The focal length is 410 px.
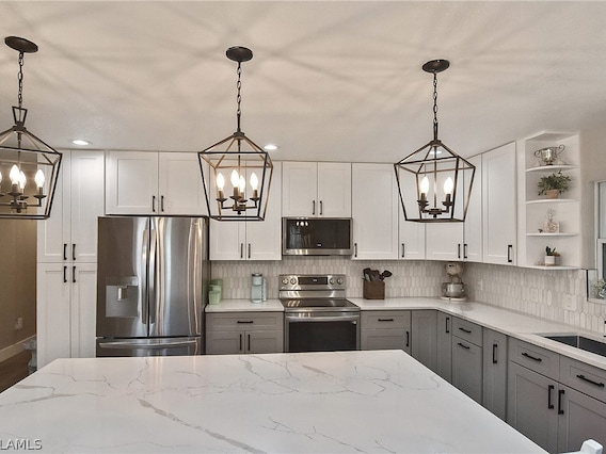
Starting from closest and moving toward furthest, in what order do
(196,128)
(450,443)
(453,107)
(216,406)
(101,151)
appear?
(450,443) → (216,406) → (453,107) → (196,128) → (101,151)

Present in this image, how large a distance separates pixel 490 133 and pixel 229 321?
2.67 m

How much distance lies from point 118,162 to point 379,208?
2552mm

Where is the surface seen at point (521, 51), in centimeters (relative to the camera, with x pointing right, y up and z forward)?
(92, 74, 171)

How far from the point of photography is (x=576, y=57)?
1.76m

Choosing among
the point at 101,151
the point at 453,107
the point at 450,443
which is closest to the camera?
the point at 450,443

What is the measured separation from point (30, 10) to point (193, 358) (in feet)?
5.39

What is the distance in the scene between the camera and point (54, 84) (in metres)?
2.11

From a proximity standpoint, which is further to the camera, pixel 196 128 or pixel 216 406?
pixel 196 128

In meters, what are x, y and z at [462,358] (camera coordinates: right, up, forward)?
(1.35, -1.11, 3.43)

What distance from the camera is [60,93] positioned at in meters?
2.24

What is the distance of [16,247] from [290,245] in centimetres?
378

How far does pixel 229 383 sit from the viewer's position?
1.74 meters

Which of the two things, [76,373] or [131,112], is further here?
[131,112]

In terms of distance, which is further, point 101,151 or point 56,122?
point 101,151

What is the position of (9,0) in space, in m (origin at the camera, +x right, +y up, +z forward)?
(-0.98, 0.76, 1.37)

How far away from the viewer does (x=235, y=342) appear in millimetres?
3704

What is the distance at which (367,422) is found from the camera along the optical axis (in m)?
1.36

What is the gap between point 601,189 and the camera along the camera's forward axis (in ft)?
9.32

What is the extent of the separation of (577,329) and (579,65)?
73.6 inches

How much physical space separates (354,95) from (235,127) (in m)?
1.03

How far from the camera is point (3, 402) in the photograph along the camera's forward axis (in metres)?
1.55

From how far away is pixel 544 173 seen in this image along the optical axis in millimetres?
3123
